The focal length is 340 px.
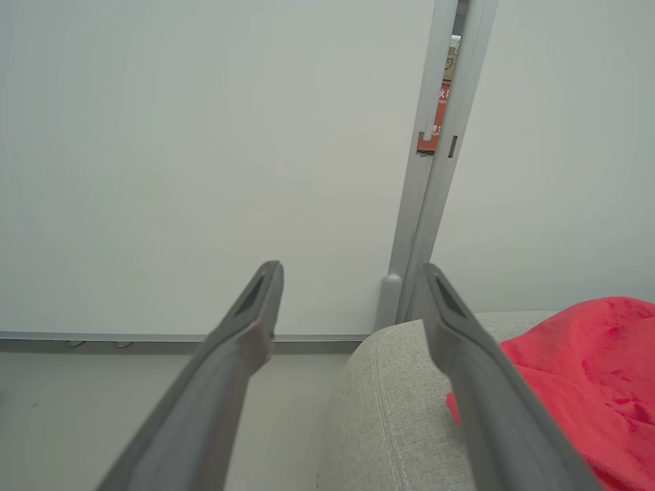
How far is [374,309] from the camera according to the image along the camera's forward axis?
0.693m

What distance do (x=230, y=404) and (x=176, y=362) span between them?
2.542ft

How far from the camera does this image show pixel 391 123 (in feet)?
1.741

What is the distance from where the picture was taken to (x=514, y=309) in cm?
70.8

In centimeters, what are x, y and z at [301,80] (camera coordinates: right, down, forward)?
(-3.8, -23.8, 50.0)

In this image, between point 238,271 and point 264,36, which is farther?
point 238,271

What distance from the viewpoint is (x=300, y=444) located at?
1.916ft

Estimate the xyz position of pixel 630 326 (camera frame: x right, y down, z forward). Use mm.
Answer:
(243, 64, 247)

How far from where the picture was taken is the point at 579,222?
61.5 centimetres

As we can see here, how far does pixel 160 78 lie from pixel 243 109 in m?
0.119

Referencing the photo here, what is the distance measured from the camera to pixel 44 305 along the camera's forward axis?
2.126 feet

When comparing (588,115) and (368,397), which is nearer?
(368,397)

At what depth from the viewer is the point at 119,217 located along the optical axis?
57.8cm

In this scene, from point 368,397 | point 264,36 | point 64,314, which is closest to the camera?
point 368,397

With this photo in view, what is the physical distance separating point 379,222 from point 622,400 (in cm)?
44.0

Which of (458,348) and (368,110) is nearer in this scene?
(458,348)

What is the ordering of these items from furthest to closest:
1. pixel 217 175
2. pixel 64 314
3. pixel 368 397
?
pixel 64 314
pixel 217 175
pixel 368 397

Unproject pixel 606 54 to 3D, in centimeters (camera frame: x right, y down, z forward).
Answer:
(42.0, -28.8, 48.7)

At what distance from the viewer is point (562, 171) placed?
56.9 centimetres

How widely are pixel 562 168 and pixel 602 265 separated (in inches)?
10.23

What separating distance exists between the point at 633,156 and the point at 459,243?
329 millimetres

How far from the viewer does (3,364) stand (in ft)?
2.308
